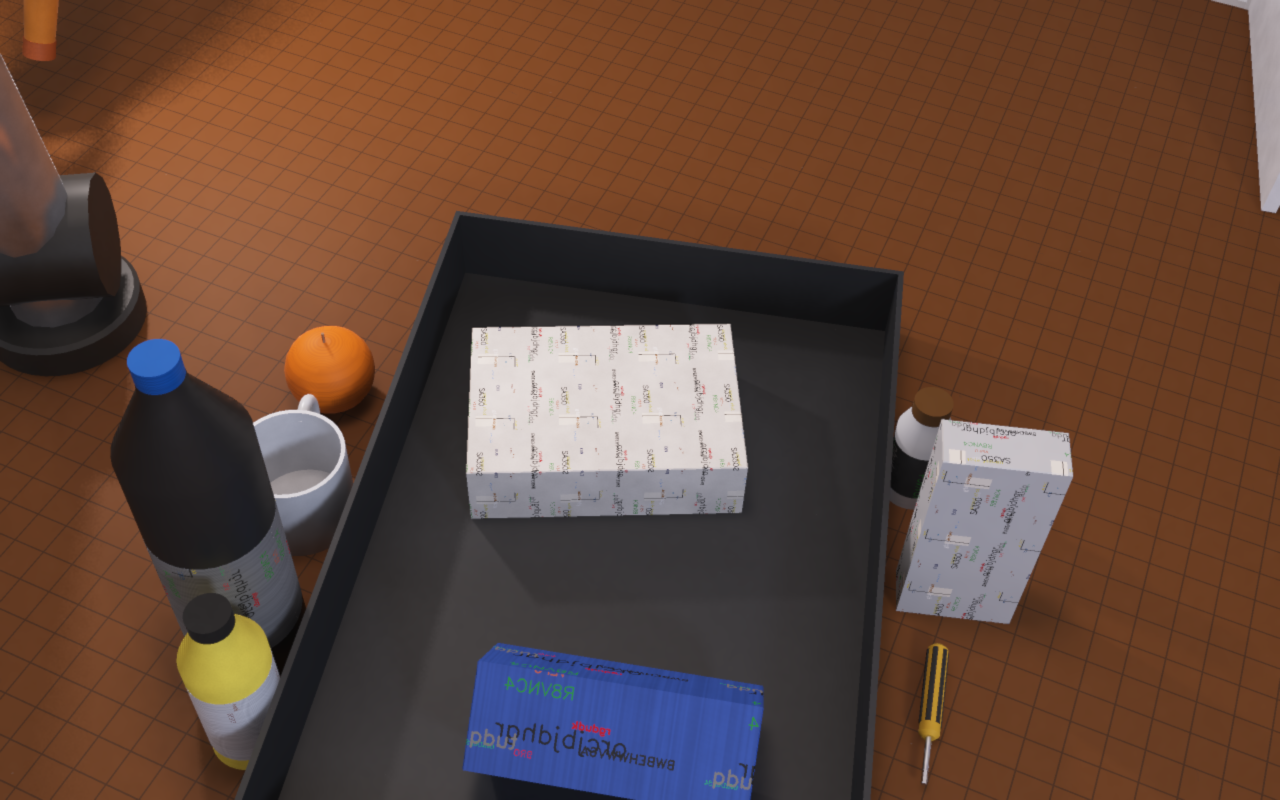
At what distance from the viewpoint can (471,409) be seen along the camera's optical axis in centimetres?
112.0

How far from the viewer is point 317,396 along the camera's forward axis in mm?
1153

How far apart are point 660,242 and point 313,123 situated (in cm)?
43.7

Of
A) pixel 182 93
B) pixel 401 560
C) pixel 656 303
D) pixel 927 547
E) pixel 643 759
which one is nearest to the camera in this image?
pixel 643 759

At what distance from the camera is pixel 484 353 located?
116.0 cm

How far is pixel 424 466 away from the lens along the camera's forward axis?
3.800ft

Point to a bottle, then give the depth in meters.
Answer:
(916, 443), 1.089 meters

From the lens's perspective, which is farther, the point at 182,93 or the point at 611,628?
the point at 182,93

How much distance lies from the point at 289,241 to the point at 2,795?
568 millimetres

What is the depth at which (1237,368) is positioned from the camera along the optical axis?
1260 mm

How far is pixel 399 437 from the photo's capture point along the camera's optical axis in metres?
1.153

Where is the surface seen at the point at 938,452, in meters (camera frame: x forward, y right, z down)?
(0.963, 0.205, 0.036)

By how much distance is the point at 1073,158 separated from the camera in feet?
4.736

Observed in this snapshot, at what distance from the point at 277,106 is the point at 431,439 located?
487 mm

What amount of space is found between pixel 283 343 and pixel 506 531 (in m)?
0.291

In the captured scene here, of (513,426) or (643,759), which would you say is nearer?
(643,759)

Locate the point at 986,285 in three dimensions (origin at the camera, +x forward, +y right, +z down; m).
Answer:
(1.319, 0.326, -0.108)

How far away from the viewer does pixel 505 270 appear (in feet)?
4.250
